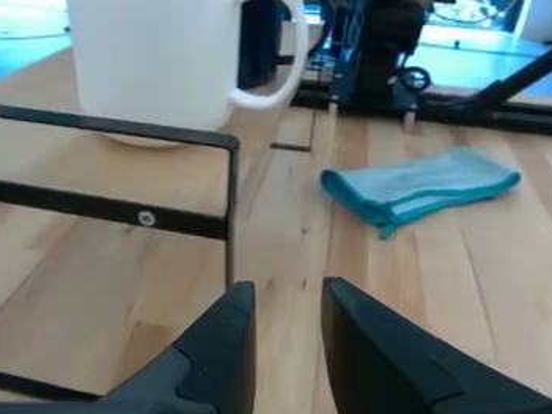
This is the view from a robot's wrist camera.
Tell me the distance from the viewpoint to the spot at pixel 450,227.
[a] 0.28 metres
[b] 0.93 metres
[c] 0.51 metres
[c] 0.51 metres
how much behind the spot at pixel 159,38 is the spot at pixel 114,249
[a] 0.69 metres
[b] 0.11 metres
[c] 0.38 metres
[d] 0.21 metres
[d] 0.21 metres
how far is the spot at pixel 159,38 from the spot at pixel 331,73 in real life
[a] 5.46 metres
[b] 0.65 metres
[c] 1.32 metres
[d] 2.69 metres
[b] 0.65 metres
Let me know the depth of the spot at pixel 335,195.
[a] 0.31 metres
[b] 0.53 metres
[b] 0.53 metres
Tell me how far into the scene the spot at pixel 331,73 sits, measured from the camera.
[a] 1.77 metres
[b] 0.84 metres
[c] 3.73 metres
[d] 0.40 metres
[b] 0.84 metres
